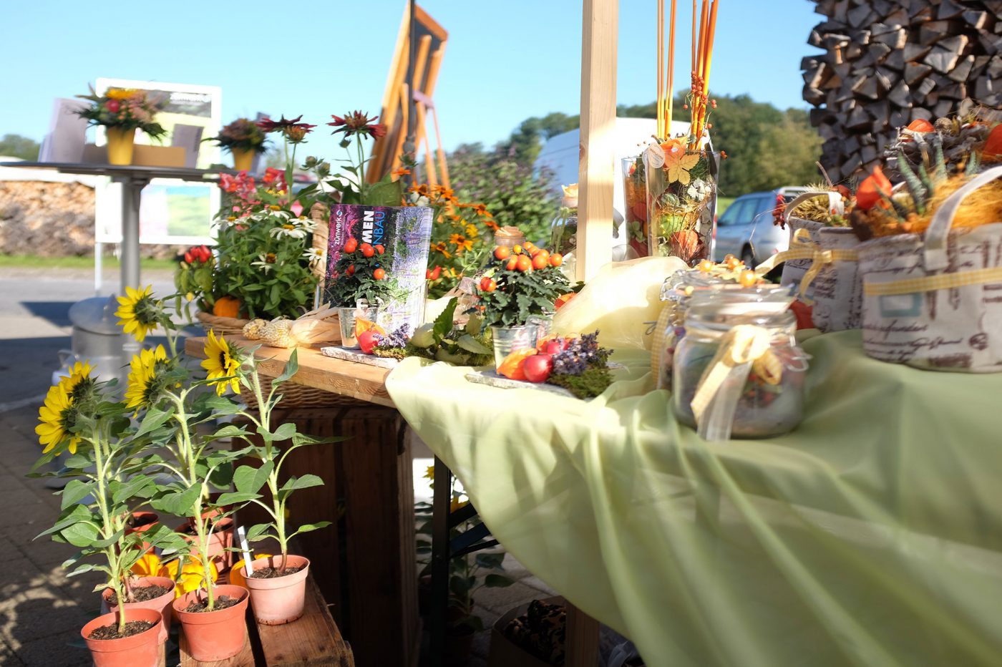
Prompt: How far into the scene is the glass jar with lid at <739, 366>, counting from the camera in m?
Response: Roughly 1.40 meters

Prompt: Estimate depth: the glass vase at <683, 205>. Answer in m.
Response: Roughly 2.00 meters

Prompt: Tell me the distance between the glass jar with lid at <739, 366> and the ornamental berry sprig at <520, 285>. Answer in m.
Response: Roughly 0.47 meters

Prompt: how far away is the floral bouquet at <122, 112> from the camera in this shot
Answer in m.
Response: Roughly 3.28 meters

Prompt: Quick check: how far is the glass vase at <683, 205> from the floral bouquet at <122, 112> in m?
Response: Roughly 1.83 meters

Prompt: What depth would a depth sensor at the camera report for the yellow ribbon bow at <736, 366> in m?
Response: Roughly 1.40 meters

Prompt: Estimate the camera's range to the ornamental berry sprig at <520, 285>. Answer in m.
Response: Roughly 1.79 meters

